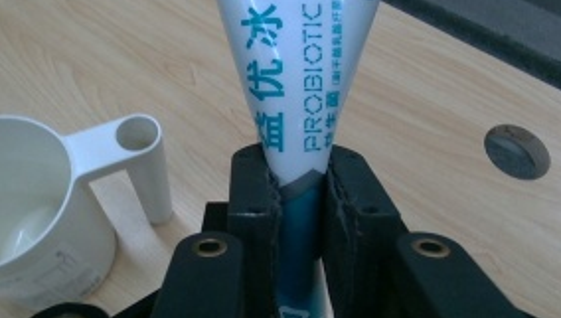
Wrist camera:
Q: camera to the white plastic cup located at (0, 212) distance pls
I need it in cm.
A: 23.7
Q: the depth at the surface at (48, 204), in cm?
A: 25.8
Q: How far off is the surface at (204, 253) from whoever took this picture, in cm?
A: 7.0
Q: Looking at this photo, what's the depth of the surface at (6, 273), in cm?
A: 16.8
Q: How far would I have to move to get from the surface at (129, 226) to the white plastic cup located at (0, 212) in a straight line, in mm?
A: 74
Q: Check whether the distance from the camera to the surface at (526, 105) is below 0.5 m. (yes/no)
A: Yes
